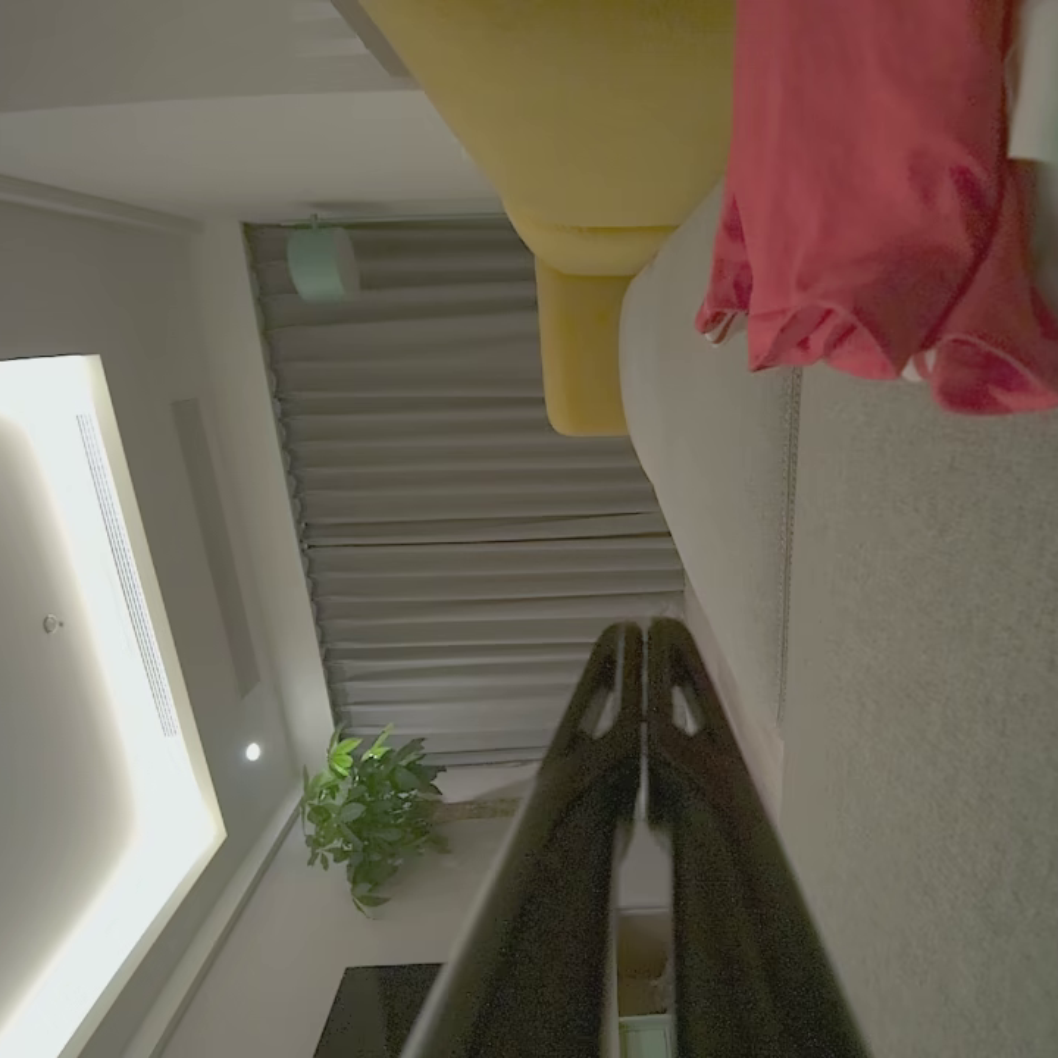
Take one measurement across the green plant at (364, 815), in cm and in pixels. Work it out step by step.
True span: about 71.7 cm
Endpoints: (310, 862), (425, 764)
Span in the image = sqrt((425 - 310)^2 + (862 - 764)^2) = 151 px
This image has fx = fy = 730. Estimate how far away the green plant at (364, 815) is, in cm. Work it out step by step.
Depth = focal length * true span / span in the image = 730 * 71.7 / 151 = 346.6 cm
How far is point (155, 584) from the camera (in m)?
2.969
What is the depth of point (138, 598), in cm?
289.9
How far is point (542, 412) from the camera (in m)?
3.623
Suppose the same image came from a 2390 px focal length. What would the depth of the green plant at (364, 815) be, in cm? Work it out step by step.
Depth = focal length * true span / span in the image = 2390 * 71.7 / 151 = 1134.9 cm
